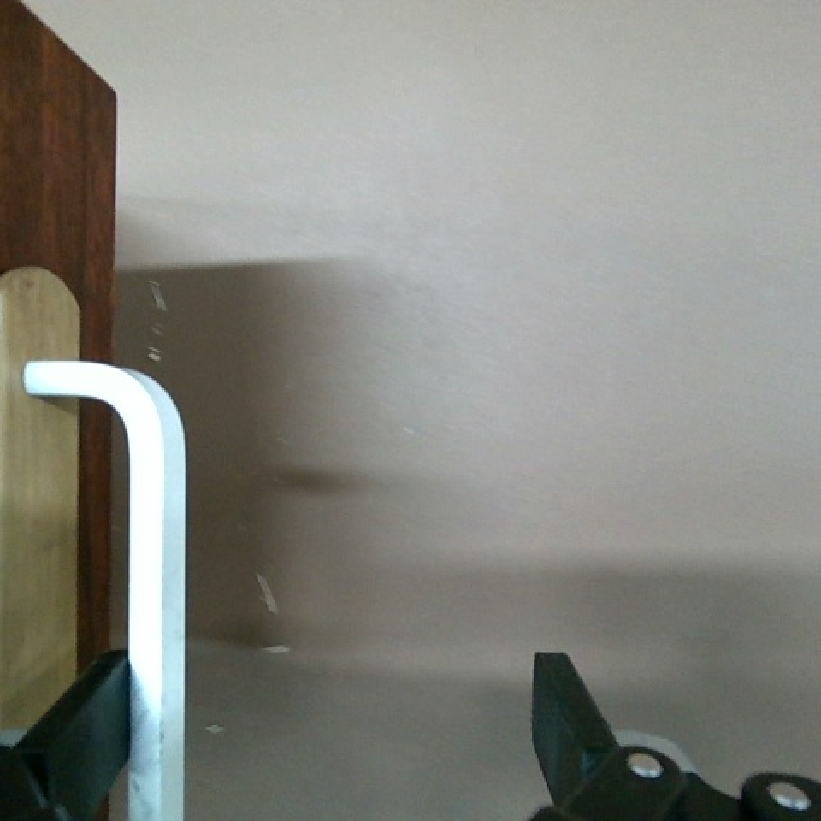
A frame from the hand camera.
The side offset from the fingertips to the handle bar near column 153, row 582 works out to 3.8 cm left.
